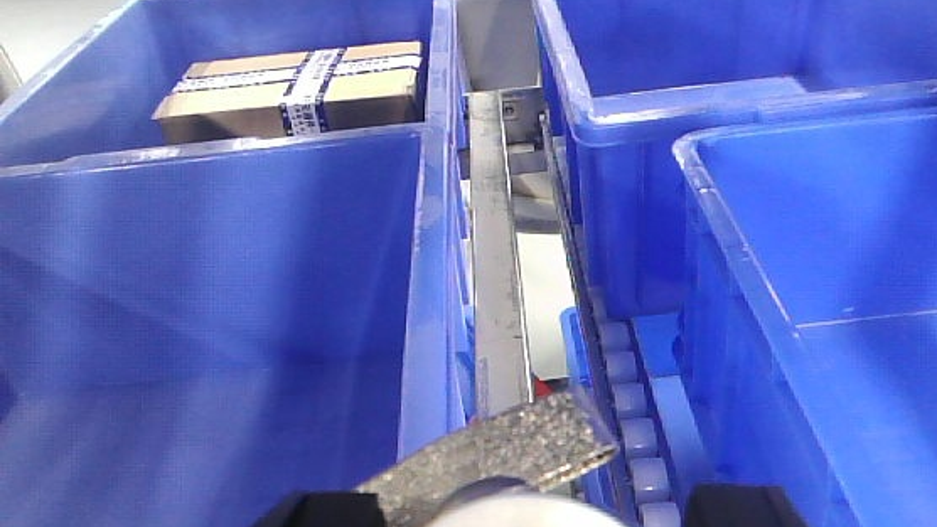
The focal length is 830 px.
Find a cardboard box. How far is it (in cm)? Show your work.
Pixel: (339, 88)
Edges: (158, 108), (414, 81)
Size in pixels = √((414 - 158)² + (108 - 81)²) = 257 px
Real size ≈ 23.9 cm
Distance = focal length × real size / size in pixels = 830 × 23.9 / 257 = 77.2 cm
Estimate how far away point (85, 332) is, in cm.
55.5
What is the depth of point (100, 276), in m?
0.53
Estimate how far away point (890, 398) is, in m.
0.52
